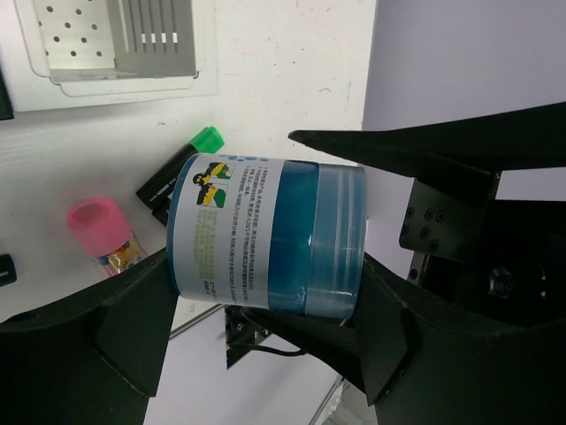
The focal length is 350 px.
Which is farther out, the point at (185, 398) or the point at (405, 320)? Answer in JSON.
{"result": "point at (185, 398)"}
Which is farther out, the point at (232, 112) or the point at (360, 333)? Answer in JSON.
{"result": "point at (232, 112)"}
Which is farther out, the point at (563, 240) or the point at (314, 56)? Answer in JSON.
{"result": "point at (314, 56)"}
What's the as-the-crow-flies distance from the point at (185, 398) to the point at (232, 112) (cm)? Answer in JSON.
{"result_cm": 39.0}
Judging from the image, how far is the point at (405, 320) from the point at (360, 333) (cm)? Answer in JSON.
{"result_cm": 4.8}
